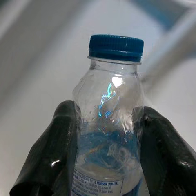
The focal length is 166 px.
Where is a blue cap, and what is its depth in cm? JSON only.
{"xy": [115, 47], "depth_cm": 7.6}
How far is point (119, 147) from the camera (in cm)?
8.3
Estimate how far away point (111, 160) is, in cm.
8.4
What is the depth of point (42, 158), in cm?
5.7
